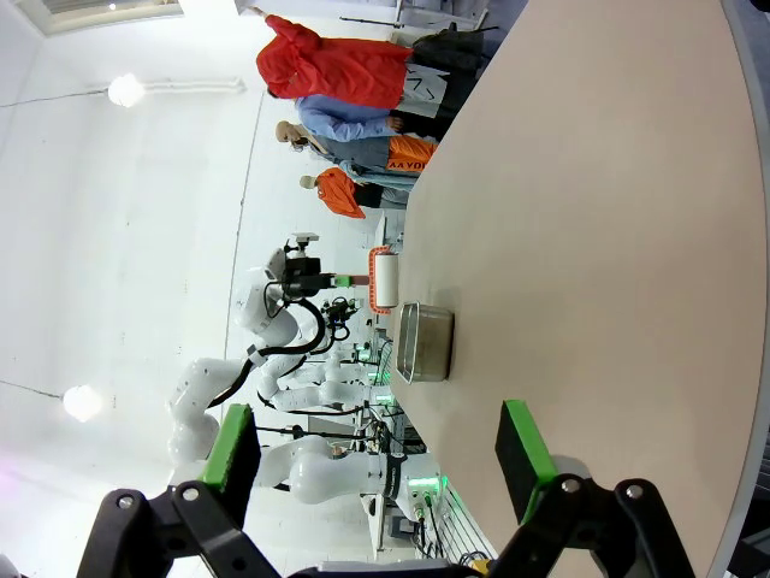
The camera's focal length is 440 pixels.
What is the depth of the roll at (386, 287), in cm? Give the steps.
True span ≈ 9.9 cm
Edge pixels: (386, 254), (386, 306)
Span in the image = 306 - 254 = 52 px
Depth = focal length * true span / span in the image = 440 * 9.9 / 52 = 83.8 cm
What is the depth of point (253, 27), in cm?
351.8
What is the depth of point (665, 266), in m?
0.21
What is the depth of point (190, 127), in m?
4.37
